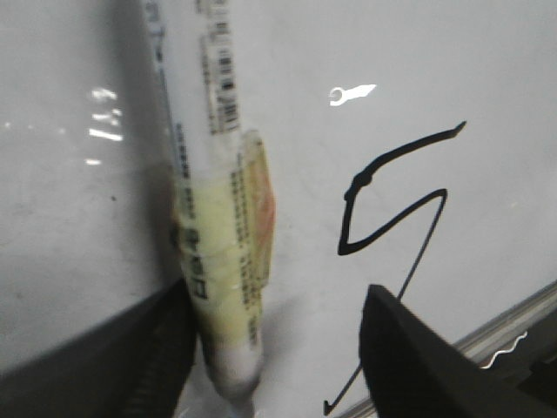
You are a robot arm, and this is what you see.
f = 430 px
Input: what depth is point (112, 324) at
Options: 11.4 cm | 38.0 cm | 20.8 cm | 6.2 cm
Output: 11.4 cm
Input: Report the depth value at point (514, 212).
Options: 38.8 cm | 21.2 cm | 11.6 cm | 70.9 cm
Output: 21.2 cm
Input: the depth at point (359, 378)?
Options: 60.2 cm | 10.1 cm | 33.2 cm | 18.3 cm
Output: 18.3 cm
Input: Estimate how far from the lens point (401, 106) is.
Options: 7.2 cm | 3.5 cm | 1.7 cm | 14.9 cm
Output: 14.9 cm
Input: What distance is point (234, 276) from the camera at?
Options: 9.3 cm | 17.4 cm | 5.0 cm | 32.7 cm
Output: 9.3 cm
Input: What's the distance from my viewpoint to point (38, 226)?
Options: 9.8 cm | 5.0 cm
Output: 9.8 cm
